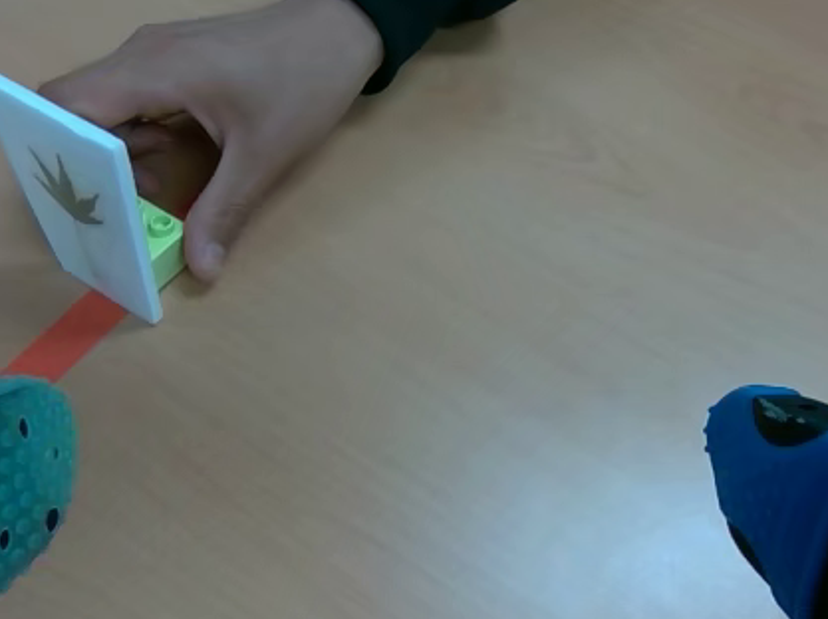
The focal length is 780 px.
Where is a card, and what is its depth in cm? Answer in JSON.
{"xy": [70, 165], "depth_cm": 26.1}
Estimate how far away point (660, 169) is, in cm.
40.3
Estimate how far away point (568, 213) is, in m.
0.381
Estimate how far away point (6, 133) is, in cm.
26.7
